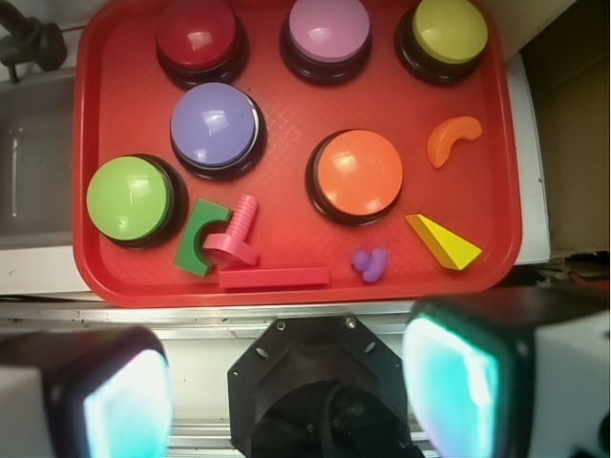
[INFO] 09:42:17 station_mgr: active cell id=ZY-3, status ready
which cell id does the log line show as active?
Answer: The active cell id is ZY-3.
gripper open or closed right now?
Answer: open
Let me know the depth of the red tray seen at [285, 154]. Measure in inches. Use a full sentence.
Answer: The red tray seen at [285, 154] is at a depth of 11.9 inches.
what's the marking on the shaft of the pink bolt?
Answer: ridged screw threads
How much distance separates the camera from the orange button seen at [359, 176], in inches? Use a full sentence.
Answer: Measured from the camera, the orange button seen at [359, 176] is 10.7 inches away.
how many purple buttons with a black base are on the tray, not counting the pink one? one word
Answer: One
